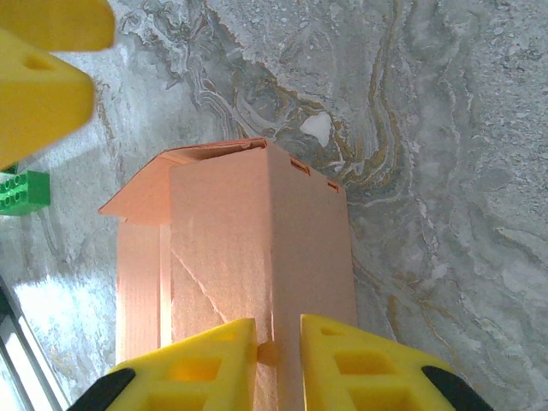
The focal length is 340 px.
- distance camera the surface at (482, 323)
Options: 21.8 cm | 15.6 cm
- 15.6 cm
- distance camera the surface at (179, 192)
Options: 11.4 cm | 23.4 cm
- 11.4 cm
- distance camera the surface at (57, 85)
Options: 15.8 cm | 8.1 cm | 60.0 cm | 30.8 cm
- 8.1 cm
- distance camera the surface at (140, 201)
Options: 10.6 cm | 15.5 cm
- 15.5 cm
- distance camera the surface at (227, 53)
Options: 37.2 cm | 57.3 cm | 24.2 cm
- 24.2 cm
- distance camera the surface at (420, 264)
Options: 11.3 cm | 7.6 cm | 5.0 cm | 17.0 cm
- 17.0 cm
